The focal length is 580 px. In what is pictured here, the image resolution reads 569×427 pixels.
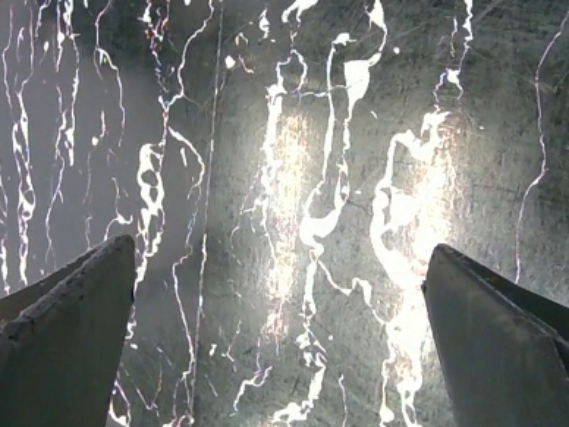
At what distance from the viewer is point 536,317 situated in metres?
0.09

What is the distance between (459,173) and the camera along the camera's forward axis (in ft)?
0.77

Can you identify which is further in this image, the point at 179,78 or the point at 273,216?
the point at 179,78

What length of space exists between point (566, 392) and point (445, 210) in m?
0.17

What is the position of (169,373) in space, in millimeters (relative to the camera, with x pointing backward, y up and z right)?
(-372, -102, -73)

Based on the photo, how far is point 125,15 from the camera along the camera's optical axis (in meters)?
0.35

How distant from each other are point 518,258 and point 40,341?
185 mm

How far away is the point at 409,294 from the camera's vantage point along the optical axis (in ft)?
0.84

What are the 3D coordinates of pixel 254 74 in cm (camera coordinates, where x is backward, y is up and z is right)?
(-29.6, 7.3, -1.6)

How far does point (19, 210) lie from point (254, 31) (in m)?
0.28

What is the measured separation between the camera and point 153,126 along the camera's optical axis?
1.150 ft

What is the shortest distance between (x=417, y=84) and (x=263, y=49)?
88 mm

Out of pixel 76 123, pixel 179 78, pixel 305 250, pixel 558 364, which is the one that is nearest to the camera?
pixel 558 364

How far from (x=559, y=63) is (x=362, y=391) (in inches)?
6.68

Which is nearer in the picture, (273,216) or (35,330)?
(35,330)

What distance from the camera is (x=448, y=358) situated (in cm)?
13.2

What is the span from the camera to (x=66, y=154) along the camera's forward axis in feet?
1.36

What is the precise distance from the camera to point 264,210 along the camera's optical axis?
11.96 inches

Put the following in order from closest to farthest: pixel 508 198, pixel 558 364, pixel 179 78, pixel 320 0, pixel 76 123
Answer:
pixel 558 364 → pixel 508 198 → pixel 320 0 → pixel 179 78 → pixel 76 123

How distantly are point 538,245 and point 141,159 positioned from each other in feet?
0.79

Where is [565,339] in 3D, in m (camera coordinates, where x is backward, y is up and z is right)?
(-0.085, -0.018, 0.041)

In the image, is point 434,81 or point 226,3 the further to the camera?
point 226,3

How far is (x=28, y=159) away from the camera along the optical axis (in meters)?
0.45
